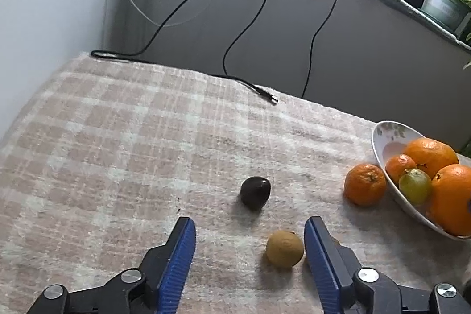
### Would the potted plant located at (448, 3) have to shift right in the image to move horizontally toward the dark small fruit located at (254, 193)?
no

### Pulled directly away from the camera, would the dark small fruit located at (254, 193) lead the way ahead of the potted plant?
no

### When the wrist drifts right in the image from above the potted plant, is it going toward or away from the dark small fruit located at (254, 193)?
away from

### A laser rangefinder at the camera fires one pulse that strikes both the potted plant and the dark small fruit located at (254, 193). Does the reflection off the potted plant come back later?
yes

### Which of the dark small fruit located at (254, 193) or the potted plant leaves more empty space between itself and the top of the image?
the dark small fruit

### Is the green fruit located at (415, 185) lost if only the right half of the frame is kept?
no

